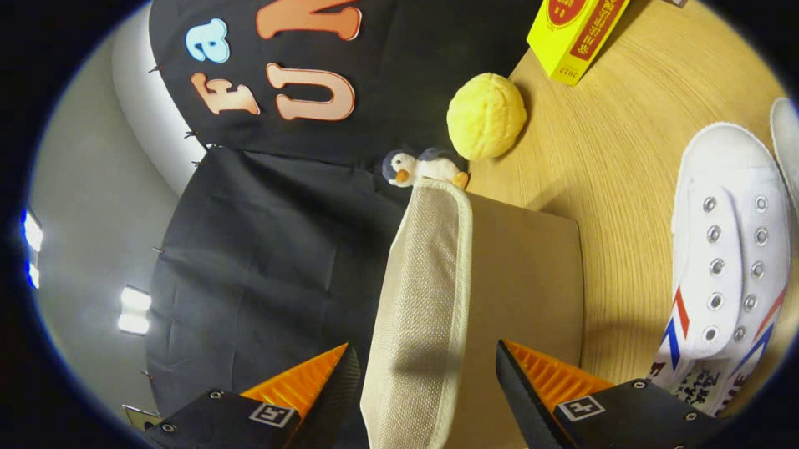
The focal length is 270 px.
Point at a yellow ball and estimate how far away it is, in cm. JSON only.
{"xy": [486, 109], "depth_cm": 37.2}
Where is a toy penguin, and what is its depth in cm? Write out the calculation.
Location: (435, 166)
Opposite edges: (383, 165), (459, 168)
Size in pixels = √((459 − 383)² + (168 − 165)²) = 76 px
Real size ≈ 18.4 cm
Distance from the camera = focal length × real size / size in pixels = 270 × 18.4 / 76 = 65.4 cm
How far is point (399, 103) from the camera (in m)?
0.737
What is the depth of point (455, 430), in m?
0.138
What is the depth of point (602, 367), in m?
0.159
